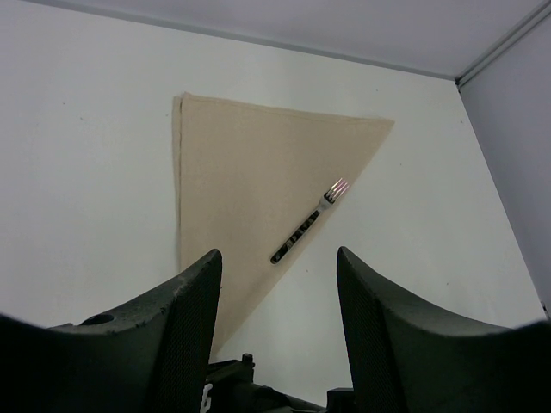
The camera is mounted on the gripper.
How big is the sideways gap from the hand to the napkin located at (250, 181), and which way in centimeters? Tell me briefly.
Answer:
I'd say 5.0 cm left.
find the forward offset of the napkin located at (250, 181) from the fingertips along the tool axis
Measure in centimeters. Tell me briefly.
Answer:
Close to 33.3 cm.
